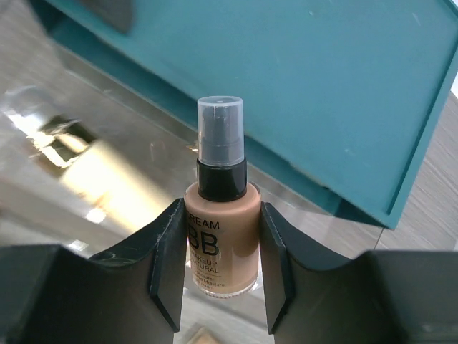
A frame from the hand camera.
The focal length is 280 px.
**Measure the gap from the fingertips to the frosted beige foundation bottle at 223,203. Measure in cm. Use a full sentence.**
The gap between the jaw tips and the frosted beige foundation bottle at 223,203 is about 3.2 cm.

